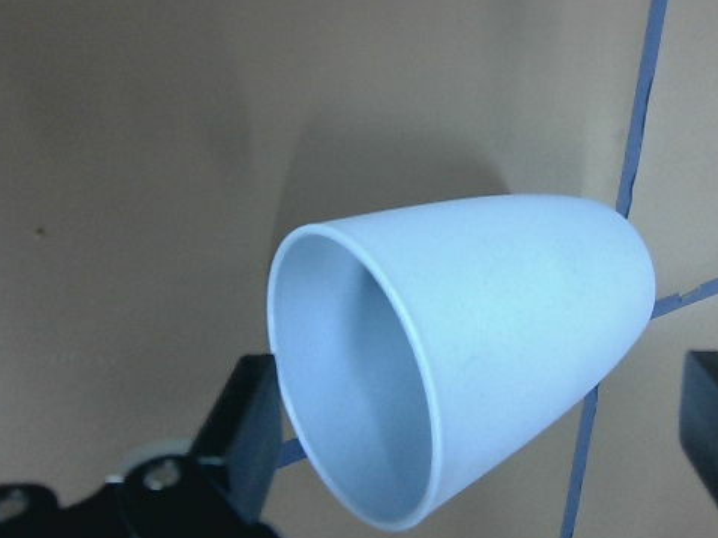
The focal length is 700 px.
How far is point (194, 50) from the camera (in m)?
0.177
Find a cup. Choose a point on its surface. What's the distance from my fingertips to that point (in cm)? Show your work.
Where the fingertips would meet: at (480, 368), depth ≈ 15.9 cm
Cup: at (439, 331), depth ≈ 15.7 cm
Ahead = object depth − fingertip depth = 15.7 − 15.9 = -0.2 cm
Right of the fingertips ≈ -0.9 cm
Down from the fingertips ≈ -0.9 cm
Distance = √(ahead² + right² + down²) = √((-0.2)² + (-0.9)² + (-0.9)²) = 1.3 cm
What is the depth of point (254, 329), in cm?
21.3
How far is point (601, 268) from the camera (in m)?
0.203
